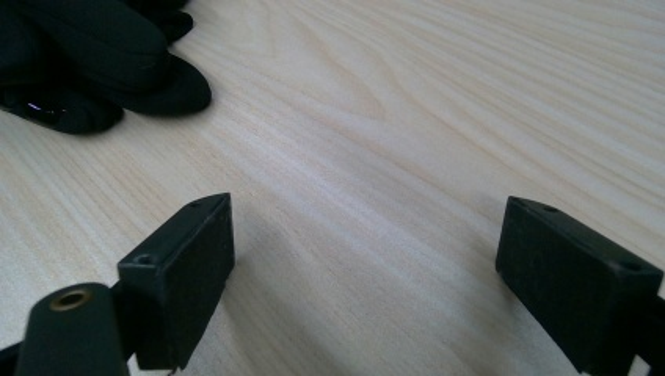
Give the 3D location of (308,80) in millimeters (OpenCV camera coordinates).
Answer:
(-9, -45, 141)

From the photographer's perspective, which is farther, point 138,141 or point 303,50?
point 303,50

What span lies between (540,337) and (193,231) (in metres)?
0.097

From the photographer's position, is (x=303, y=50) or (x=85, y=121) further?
(x=303, y=50)

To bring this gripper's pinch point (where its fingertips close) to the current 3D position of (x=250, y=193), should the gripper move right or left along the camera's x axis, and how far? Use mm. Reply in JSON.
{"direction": "left", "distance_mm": 37}

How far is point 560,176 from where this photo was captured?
0.392 ft

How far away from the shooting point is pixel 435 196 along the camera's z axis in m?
0.116

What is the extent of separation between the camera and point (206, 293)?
7.5cm

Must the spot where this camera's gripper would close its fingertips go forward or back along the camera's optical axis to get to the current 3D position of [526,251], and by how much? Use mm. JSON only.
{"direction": "back", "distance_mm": 32}

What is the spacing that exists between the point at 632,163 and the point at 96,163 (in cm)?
19.4

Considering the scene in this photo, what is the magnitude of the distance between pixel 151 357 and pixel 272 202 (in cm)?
6.0

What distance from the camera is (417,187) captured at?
0.118 meters

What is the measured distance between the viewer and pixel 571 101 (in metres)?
0.136

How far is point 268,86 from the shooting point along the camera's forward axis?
14.0 cm

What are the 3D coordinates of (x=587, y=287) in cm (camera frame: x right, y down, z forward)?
(4.9, 1.9, 6.5)

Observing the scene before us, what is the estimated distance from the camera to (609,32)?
0.507 ft

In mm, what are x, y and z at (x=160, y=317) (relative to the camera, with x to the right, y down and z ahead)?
(-30, 23, 60)

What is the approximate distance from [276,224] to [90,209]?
6.4cm

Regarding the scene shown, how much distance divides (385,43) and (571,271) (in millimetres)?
119

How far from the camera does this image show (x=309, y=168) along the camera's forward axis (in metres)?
0.121

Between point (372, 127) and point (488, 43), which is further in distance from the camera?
point (488, 43)

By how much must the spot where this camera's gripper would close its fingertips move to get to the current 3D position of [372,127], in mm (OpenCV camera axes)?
(7, -32, 17)

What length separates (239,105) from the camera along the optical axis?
13.5cm

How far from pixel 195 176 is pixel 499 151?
0.110m

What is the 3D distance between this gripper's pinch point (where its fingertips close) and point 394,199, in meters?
0.014
